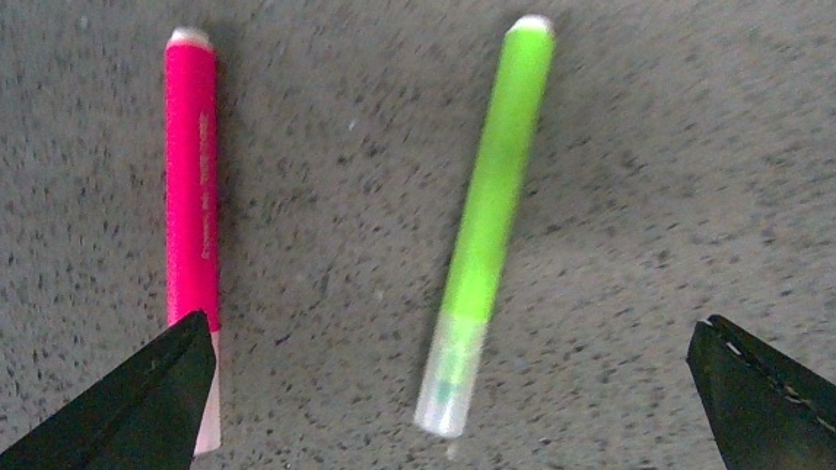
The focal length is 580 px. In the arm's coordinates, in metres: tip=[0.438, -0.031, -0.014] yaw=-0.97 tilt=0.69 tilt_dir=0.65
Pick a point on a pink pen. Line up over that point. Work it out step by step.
Pink pen: at (190, 56)
Spot straight below the gripper: (426, 315)
Error right in the picture: about -0.076 m
Error up in the picture: about 0.081 m
Picture right, in the arm's axes = (cos(yaw), sin(yaw)) = (cos(-0.97), sin(-0.97)) = (0.565, -0.825)
Picture up, in the arm's axes = (-sin(yaw), cos(yaw)) = (0.825, 0.565)
Move = error right * picture right + error up * picture up = -0.076 * (0.565, -0.825) + 0.081 * (0.825, 0.565) = (0.024, 0.108) m
New position = tip + move = (0.438, -0.031) + (0.024, 0.108) = (0.462, 0.077) m
Length of the move = sqrt(0.024^2 + 0.108^2) = 0.111 m
Lined up before the move (within 0.02 m)? 0.111 >= 0.02, so no
